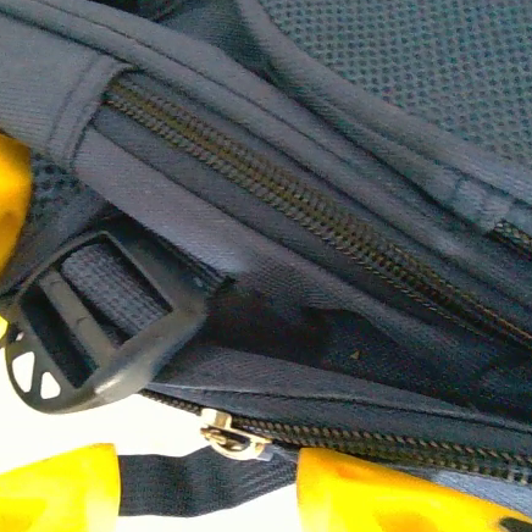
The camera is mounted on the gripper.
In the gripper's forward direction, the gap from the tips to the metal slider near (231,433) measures 7 mm.
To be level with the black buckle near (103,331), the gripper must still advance 14 mm.
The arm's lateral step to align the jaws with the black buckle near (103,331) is 21 mm to the left.
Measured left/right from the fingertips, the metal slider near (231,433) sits 4 mm to the right.
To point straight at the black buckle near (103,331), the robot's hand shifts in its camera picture up.
